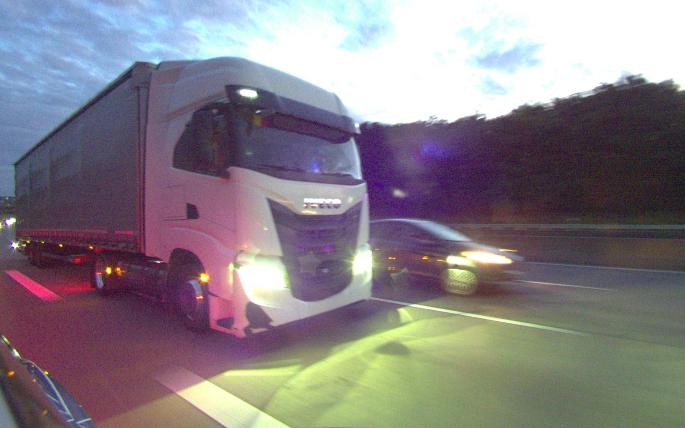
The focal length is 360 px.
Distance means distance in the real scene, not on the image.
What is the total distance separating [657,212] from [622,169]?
4.30 metres

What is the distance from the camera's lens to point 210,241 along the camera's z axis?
5.76m

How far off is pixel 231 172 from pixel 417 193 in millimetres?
38767

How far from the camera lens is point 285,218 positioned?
6.95 m

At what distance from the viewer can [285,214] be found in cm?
695

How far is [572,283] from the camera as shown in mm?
7688

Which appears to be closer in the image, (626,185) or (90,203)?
(90,203)

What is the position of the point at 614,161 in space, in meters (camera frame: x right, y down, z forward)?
(23.38, -4.19, 30.05)

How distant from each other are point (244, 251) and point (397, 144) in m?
39.2

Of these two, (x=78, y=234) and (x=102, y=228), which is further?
(x=78, y=234)

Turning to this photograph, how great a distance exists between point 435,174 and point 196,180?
3726cm

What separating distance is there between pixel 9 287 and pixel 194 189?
6.43 metres

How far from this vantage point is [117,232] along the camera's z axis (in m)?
6.42

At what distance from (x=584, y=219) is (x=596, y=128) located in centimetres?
782

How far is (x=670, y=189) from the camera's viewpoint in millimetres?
29636

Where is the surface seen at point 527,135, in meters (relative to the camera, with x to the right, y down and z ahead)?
(19.07, -7.52, 35.61)

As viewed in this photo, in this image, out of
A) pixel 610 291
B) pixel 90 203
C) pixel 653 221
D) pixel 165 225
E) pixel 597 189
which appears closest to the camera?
pixel 165 225

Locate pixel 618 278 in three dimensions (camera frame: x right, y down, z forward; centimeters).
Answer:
(645, 145, 816)

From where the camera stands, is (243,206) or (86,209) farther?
(86,209)

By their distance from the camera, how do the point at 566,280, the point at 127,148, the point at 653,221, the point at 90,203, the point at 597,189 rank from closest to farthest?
the point at 127,148
the point at 90,203
the point at 566,280
the point at 653,221
the point at 597,189

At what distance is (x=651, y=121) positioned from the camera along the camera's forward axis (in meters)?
29.0

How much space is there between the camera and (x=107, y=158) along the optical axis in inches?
269

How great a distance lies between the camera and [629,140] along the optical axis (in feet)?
97.8
